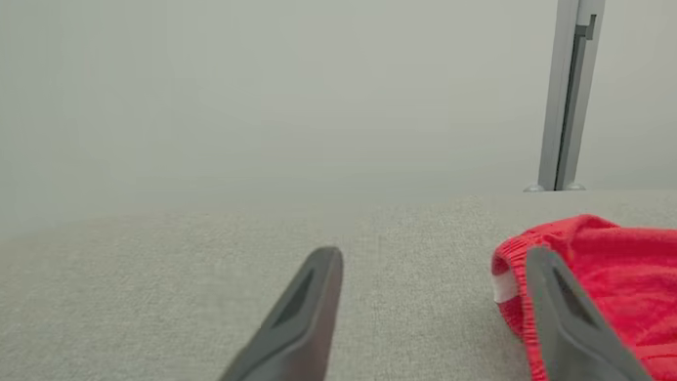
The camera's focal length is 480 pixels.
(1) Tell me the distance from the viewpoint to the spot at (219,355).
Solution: Depth: 285 mm.
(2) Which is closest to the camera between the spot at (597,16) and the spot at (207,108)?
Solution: The spot at (597,16), by the look of it.
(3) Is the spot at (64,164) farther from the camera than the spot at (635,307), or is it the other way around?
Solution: The spot at (64,164) is the more distant one.
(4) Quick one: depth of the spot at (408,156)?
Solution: Around 751 mm.
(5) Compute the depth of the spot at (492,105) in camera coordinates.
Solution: I'd say 703 mm.
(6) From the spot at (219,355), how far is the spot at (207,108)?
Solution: approx 532 mm
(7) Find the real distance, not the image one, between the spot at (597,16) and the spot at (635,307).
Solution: Around 558 mm.
